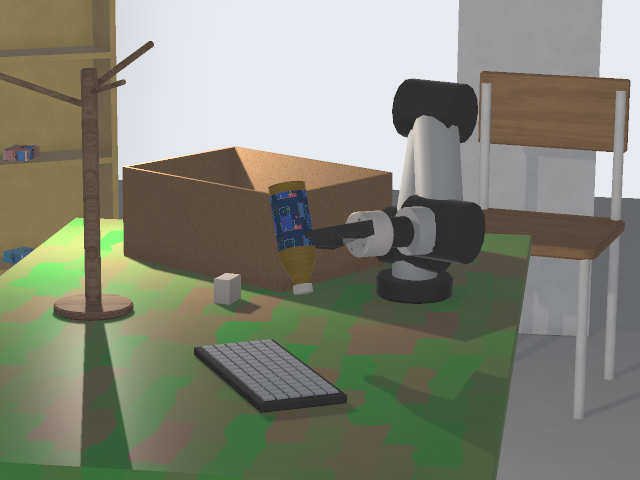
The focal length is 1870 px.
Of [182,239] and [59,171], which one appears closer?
[182,239]

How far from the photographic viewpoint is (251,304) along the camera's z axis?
10.369 ft

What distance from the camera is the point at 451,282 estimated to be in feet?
10.51

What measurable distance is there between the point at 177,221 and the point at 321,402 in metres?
0.85

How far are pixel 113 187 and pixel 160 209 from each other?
6.163 feet

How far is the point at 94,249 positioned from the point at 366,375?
56.9cm

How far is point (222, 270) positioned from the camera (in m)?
3.33

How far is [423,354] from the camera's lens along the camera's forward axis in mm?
2876

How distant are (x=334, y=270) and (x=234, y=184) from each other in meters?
0.43

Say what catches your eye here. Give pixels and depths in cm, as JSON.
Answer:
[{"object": "bottle", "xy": [293, 232], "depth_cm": 289.1}, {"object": "keyboard", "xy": [269, 376], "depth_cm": 269.9}]

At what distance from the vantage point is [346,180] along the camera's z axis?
349.2 centimetres

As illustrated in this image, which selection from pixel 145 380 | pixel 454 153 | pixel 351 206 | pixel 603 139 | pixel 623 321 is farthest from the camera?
pixel 623 321

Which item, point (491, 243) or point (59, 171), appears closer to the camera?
point (491, 243)

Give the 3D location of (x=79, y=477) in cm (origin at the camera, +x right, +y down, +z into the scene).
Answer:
(-30.5, 30.1, 237.3)

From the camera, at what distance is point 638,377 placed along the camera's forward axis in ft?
17.39

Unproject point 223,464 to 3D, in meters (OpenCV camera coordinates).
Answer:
(-0.123, 0.286, 2.384)

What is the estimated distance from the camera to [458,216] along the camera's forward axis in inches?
118.38

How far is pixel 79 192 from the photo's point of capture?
538.8 centimetres
